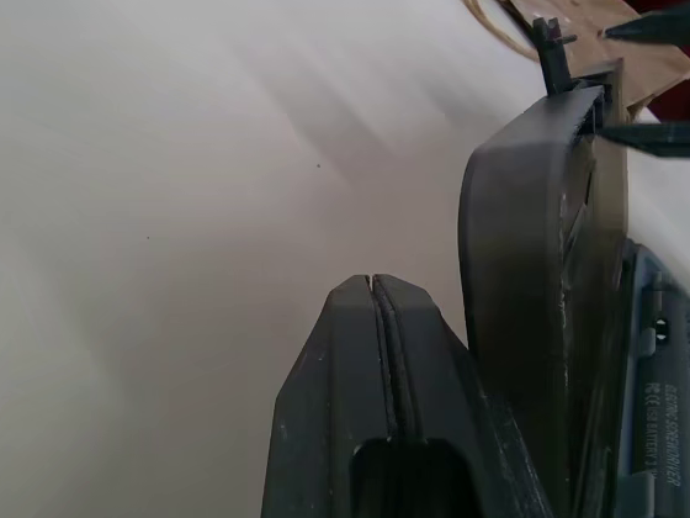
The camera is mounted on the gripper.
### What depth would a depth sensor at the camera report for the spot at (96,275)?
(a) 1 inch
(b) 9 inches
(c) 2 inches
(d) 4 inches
(d)

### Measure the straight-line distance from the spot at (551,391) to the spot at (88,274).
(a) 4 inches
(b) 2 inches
(a)

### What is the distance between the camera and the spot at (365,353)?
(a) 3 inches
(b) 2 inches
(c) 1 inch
(a)

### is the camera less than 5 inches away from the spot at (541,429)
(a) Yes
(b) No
(a)

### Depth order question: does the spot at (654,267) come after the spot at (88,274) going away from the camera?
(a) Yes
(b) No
(a)

